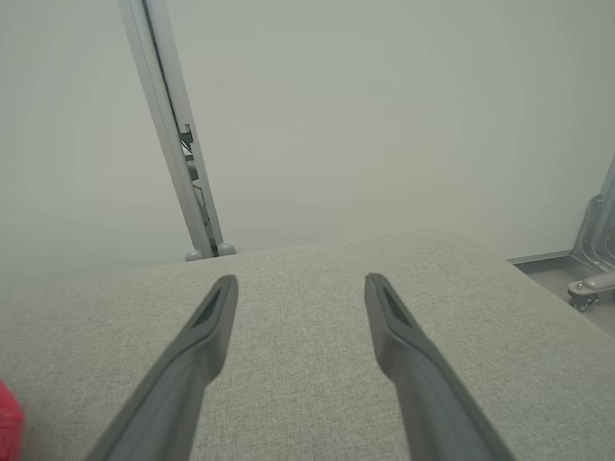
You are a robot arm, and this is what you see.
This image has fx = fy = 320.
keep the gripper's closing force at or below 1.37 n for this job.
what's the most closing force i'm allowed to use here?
1.37 n

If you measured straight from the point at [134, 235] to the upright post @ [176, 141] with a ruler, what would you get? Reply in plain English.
A string stretched from the point at [134, 235] to the upright post @ [176, 141] would measure 0.226 m.

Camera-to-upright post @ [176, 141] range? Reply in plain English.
The camera sees the upright post @ [176, 141] at a depth of 0.620 m.

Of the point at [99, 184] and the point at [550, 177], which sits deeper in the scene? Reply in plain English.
Ranking the point at [99, 184] and the point at [550, 177] by depth, the farther comes out as the point at [550, 177].

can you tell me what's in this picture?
a gripper's two fingers reach over a mostly bare grey surface, with a plain pale wall and metal uprights behind it and a bit of something red at the left edge.

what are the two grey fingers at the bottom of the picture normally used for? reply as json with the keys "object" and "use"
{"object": "gripper fingers", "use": "grasping and holding objects"}

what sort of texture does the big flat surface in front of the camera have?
fine speckled, fabric-like

